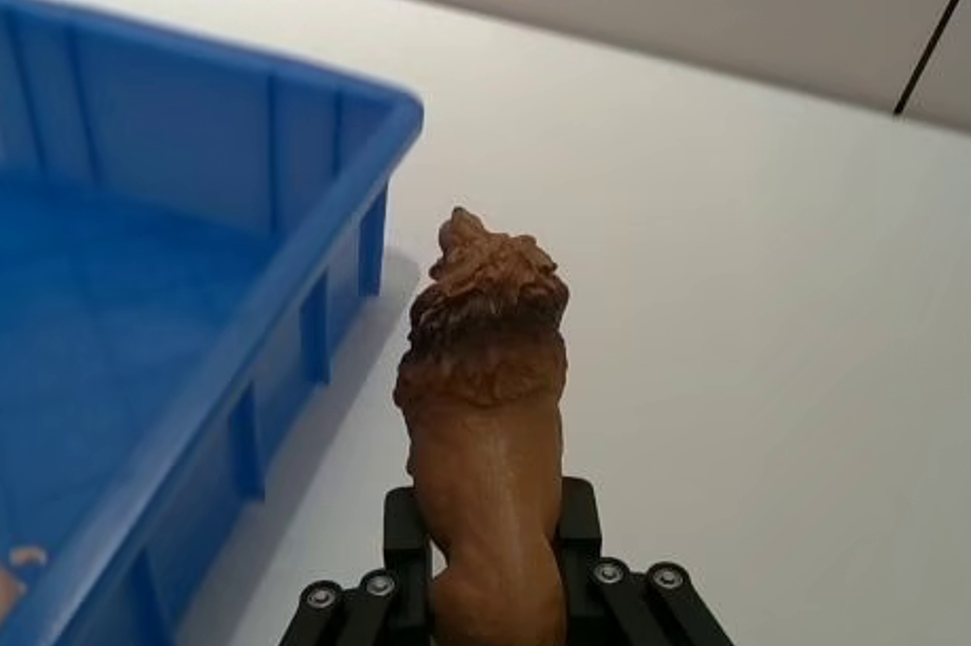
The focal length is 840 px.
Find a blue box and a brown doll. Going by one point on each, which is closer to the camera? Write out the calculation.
Blue box: pixel (90, 231), depth: about 30.5 cm
Brown doll: pixel (484, 365), depth: about 15.8 cm
Comparison: 15.8 < 30.5
Answer: brown doll
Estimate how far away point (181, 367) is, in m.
0.26
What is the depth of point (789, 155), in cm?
43.4
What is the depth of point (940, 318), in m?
0.34
